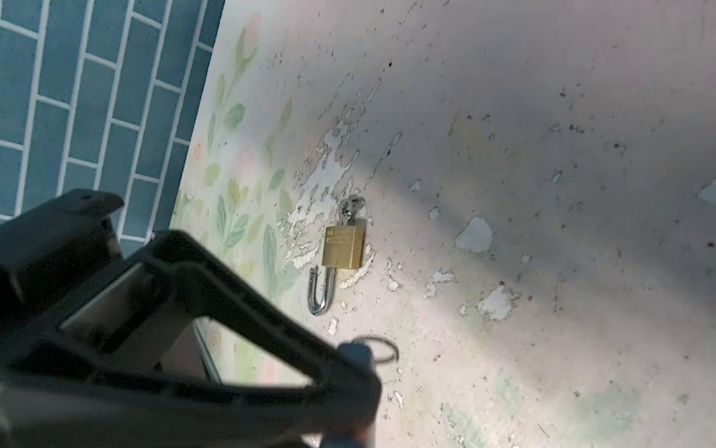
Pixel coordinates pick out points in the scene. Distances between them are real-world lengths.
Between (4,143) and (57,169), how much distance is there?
0.060 meters

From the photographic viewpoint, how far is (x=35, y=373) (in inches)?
3.54

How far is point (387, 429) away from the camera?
0.253m

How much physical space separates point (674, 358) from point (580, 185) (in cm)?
7.4

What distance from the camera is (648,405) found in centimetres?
15.7

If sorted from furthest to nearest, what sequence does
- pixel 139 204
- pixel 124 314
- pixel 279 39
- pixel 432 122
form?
pixel 139 204 → pixel 279 39 → pixel 432 122 → pixel 124 314

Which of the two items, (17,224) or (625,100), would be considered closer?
(17,224)

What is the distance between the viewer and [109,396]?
3.45 inches

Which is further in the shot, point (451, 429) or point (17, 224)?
point (451, 429)

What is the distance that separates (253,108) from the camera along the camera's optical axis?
0.472m

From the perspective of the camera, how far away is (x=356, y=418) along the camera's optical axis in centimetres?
10.0

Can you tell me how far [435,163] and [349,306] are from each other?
0.343 feet

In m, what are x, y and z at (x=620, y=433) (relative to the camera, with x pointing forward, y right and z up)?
(0.162, 0.100, -0.075)

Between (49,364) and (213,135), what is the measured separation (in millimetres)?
485

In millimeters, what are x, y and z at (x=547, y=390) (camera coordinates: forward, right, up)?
(186, 82, -68)

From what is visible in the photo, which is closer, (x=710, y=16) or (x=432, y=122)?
(x=710, y=16)

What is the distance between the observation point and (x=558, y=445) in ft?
0.584

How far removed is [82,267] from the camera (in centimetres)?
11.7

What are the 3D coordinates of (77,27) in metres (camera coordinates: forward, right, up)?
(0.567, -0.335, 0.214)

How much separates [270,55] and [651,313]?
1.298ft

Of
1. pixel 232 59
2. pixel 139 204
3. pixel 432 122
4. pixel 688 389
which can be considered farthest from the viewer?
pixel 139 204

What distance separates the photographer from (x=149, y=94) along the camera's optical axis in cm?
63.3
